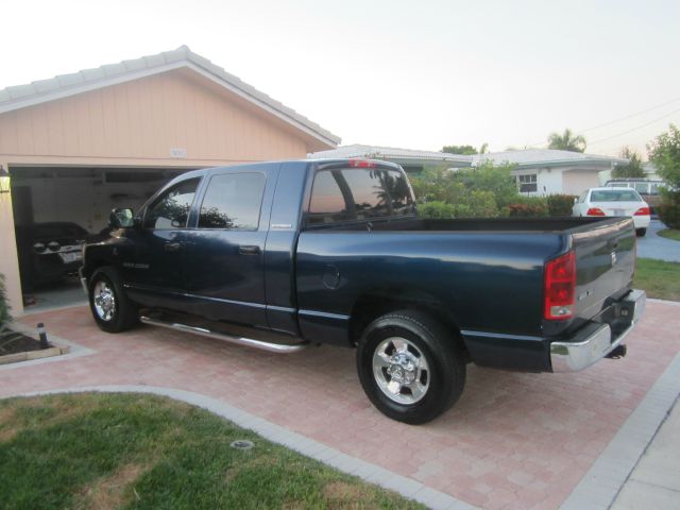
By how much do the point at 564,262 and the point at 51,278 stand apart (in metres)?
10.2

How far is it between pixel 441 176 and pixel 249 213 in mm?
12434

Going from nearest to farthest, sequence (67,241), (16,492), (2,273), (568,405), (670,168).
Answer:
(16,492) → (568,405) → (2,273) → (67,241) → (670,168)

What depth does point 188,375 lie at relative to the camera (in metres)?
5.35

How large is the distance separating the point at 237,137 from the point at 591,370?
304 inches

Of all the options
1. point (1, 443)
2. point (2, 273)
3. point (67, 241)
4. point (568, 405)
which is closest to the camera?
point (1, 443)

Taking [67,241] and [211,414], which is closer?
[211,414]

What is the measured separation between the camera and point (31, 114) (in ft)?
26.0

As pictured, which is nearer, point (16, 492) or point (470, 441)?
point (16, 492)

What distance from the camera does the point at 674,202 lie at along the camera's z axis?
61.2 feet

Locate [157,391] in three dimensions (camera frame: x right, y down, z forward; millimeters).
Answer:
(-1637, 1227, 4863)

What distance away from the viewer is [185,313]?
19.6ft

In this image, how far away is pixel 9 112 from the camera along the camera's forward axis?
7680mm

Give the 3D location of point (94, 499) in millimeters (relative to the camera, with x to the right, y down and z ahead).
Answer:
(-1432, 1426, 3152)

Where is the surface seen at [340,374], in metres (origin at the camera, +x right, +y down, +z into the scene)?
(0.01, 1.17, 5.31)

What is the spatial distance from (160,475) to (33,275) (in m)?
8.71

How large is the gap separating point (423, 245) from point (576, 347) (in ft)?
3.95

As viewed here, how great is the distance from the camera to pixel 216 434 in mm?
3932

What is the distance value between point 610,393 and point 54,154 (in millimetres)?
7985

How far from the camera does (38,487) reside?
325 centimetres

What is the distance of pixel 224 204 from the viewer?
5438 mm

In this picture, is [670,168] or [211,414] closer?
[211,414]

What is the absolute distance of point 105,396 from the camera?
463 centimetres
